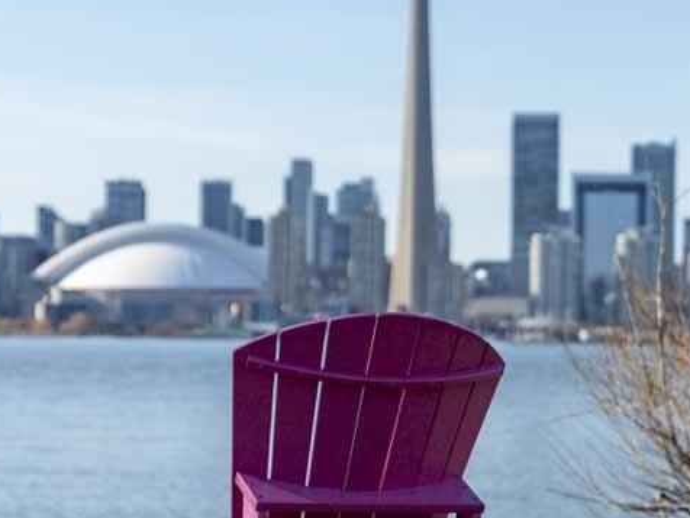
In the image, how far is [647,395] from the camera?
1041 cm

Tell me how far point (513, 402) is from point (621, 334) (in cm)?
5474

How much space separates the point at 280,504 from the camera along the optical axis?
5.05 metres

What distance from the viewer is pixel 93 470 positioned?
34.9 metres

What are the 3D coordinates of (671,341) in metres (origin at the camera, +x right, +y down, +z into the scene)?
(1.70, 0.43, 10.59)

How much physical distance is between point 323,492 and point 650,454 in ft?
19.5

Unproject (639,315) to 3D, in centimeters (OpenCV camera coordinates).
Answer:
(158, 30, 1087)

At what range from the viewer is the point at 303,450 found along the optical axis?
5.17 metres

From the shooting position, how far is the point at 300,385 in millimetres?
5149

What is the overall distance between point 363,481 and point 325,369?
1.00ft

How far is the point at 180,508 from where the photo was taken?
27467 millimetres

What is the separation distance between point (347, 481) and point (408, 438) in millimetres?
187

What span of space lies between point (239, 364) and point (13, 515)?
70.1 feet

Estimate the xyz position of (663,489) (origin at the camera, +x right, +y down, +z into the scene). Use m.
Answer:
(1.66, 1.20, 10.57)

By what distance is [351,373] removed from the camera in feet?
16.9

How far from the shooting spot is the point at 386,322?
16.9 ft

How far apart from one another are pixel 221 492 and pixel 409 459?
25.6 meters

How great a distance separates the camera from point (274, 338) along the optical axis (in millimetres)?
5183
